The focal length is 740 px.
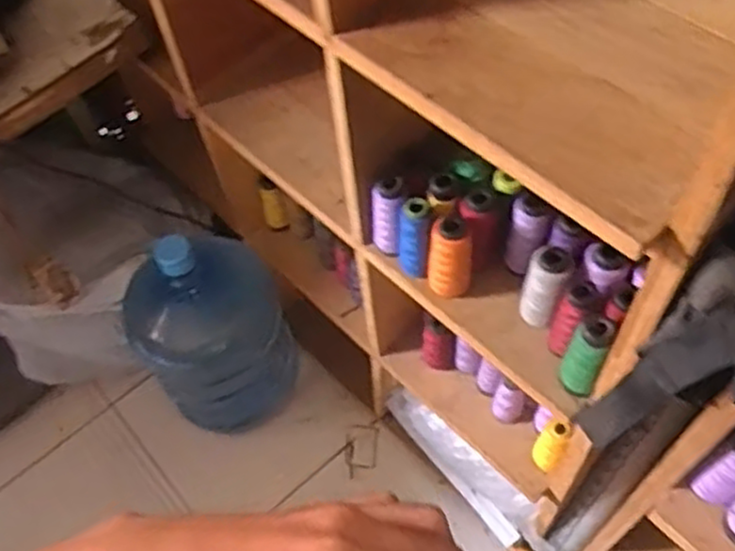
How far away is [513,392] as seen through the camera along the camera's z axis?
1035 millimetres

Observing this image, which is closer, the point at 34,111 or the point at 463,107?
the point at 463,107

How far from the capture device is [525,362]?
831 mm

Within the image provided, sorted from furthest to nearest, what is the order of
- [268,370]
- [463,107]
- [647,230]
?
[268,370] → [463,107] → [647,230]

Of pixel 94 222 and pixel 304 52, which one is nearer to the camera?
pixel 304 52

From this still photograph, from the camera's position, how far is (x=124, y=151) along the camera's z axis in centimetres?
153.0

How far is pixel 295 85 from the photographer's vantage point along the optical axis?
1026 millimetres

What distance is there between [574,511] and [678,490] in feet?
1.35

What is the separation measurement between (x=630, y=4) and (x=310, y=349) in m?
1.02

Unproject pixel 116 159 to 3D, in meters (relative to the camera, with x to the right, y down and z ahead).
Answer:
(-0.498, -0.230, 1.480)

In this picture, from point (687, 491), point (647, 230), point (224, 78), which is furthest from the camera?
point (224, 78)

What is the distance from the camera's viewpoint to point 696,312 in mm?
545

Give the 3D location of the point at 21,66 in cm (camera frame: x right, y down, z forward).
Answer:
(-46.5, -28.1, 100.3)

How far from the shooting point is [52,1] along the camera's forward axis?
108.1cm

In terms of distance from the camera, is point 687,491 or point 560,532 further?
point 560,532

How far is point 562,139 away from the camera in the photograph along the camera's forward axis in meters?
0.56

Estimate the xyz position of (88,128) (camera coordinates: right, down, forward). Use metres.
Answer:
(-0.631, -0.334, 1.691)

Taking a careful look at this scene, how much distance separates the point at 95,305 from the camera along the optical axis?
1.34 metres

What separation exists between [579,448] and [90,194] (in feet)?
3.12

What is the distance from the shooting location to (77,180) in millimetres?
1337

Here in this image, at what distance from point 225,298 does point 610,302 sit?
2.198ft

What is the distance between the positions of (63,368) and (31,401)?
0.15 meters

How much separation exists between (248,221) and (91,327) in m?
0.37
